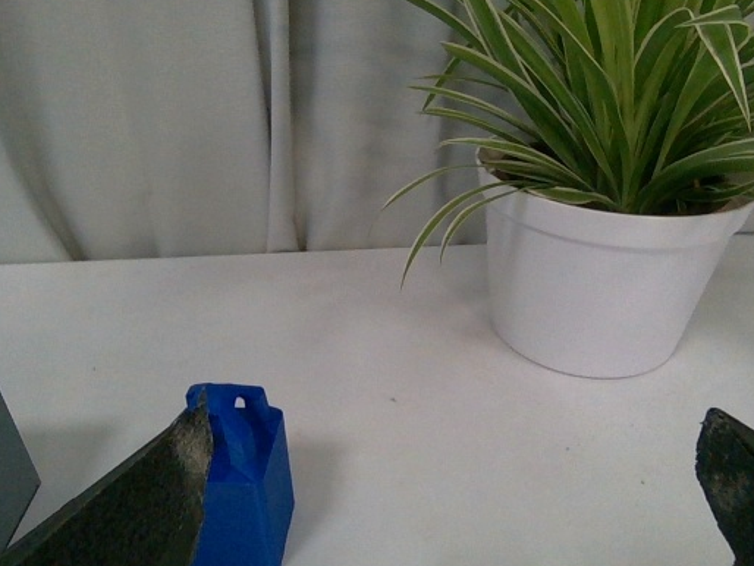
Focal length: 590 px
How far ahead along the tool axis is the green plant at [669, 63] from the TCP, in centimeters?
I'd say 25.6 centimeters.
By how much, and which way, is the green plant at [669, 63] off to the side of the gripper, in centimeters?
Just about 13.9 centimeters to the right.
